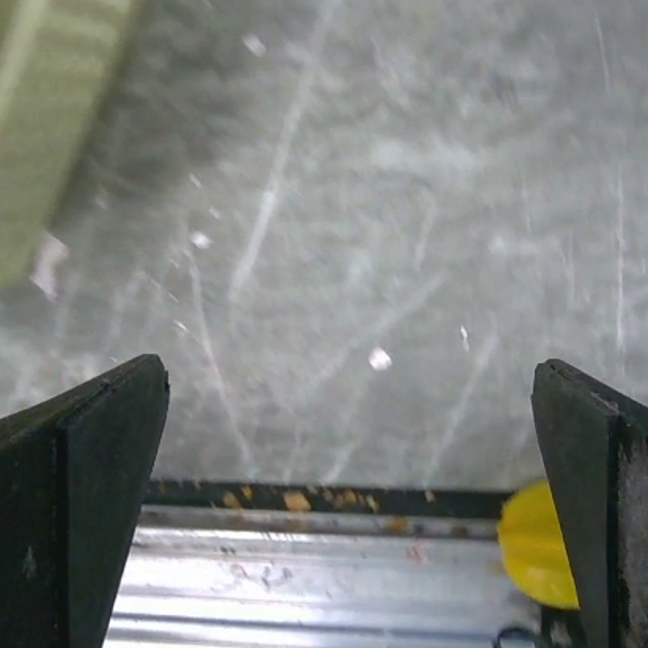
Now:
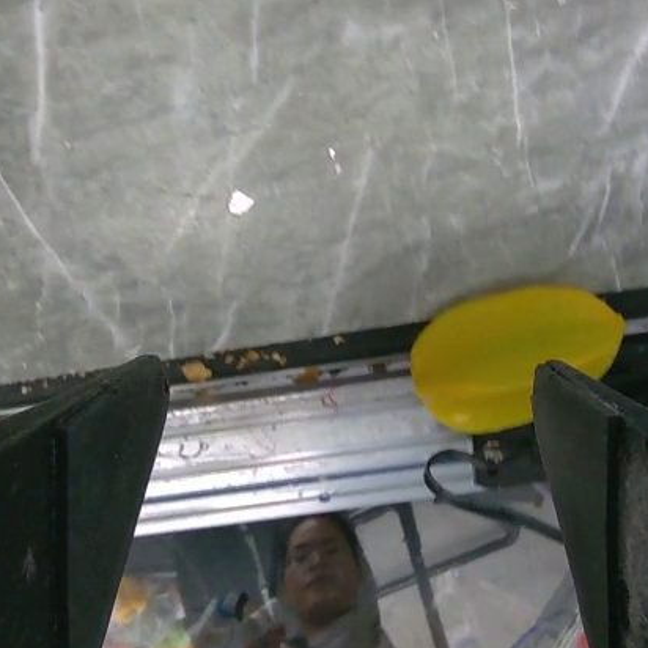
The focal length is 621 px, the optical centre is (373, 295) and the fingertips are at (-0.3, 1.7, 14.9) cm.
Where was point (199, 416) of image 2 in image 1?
[290, 544]
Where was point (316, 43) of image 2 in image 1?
[469, 249]
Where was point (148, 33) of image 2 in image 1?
[345, 222]
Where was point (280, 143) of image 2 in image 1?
[424, 318]
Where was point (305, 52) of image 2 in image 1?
[460, 254]
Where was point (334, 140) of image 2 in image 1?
[468, 323]
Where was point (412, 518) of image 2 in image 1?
out of view
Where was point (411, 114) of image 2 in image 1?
[533, 312]
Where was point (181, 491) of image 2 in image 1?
[252, 618]
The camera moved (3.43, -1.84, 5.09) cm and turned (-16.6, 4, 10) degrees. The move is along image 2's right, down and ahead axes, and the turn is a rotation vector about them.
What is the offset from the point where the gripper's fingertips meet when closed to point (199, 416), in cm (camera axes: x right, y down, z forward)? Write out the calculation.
Same point in image 1: (290, 544)
Lens distortion: small
Without the rotation = (290, 544) rotated by (16.6, -4, -10) degrees = (280, 367)
Parallax in x = 280 - 199 = 81 px
Pixels from centre = 280 - 373 = -93 px
Depth = (focal length * move right - pixels from centre * move ahead) / parallax = (621 * 3.43 - (-93) * 5.09) / 81 = (2130.03 - (-473.37)) / 81 = 2603.4 / 81 = 32.1 cm
Right of the camera = (x - centre x) * depth / focal length = (199 - 373) * 32.1 / 621 = -9.0 cm
Down from the camera = (y - centre y) * depth / focal length = (416 - 295) * 32.1 / 621 = 6.3 cm
Offset = (right, down, depth) - fingertips = (-9.0, 6.3, 32.1) - (-0.3, 1.7, 14.9) = (-8.7, 4.6, 17.2) cm
Between the fingers? no
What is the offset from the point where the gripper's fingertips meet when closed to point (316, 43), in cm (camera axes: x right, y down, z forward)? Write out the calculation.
Same point in image 1: (469, 249)
Lens distortion: small
Without the rotation = (469, 249) rotated by (16.6, -4, -10) degrees = (404, 47)
Parallax in x = 404 - 316 = 88 px
Pixels from centre = 404 - 373 = 31 px
Depth = (focal length * move right - pixels from centre * move ahead) / parallax = (621 * 3.43 - 31 * 5.09) / 88 = (2130.03 - 157.79) / 88 = 1972.24 / 88 = 22.4 cm
Right of the camera = (x - centre x) * depth / focal length = (316 - 373) * 22.4 / 621 = -2.1 cm
Down from the camera = (y - centre y) * depth / focal length = (43 - 295) * 22.4 / 621 = -9.1 cm
Offset = (right, down, depth) - fingertips = (-2.1, -9.1, 22.4) - (-0.3, 1.7, 14.9) = (-1.8, -10.8, 7.5) cm
Between the fingers? no
